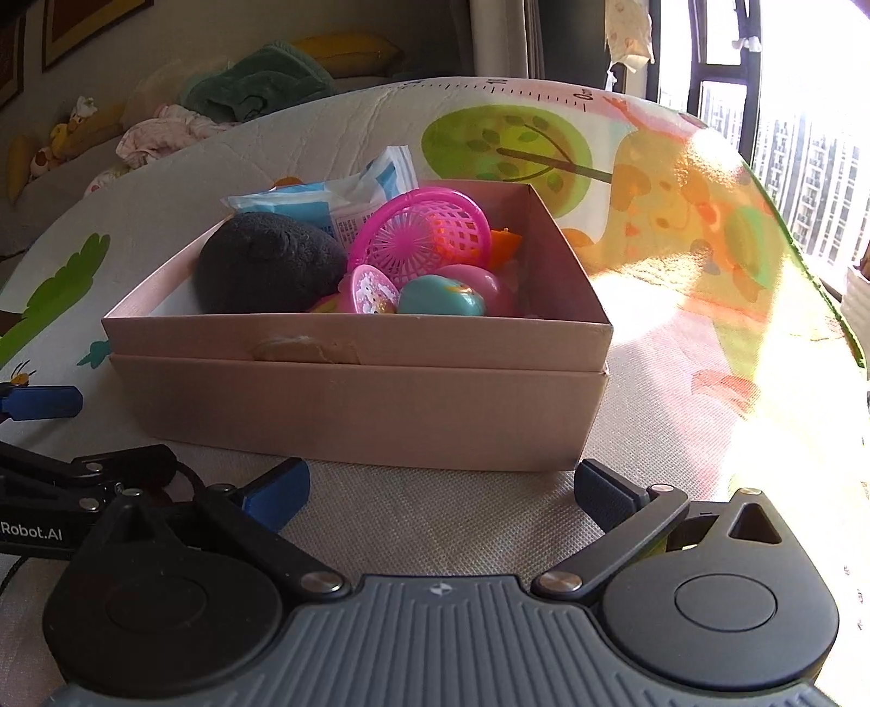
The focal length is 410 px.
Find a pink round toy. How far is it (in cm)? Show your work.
Pixel: (427, 229)
Opposite edges: (348, 255), (485, 216)
Size in the image = √((485 - 348)² + (255 - 216)²) = 142 px
Actual size ≈ 7.5 cm
Depth = focal length × actual size / size in the image = 410 × 7.5 / 142 = 21.7 cm
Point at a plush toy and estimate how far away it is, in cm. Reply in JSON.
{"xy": [261, 261], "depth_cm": 17.3}
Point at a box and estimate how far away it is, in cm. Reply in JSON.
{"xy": [482, 394], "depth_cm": 12.9}
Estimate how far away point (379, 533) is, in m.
0.137
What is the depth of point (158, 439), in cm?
16.4
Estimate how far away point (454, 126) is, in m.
0.350
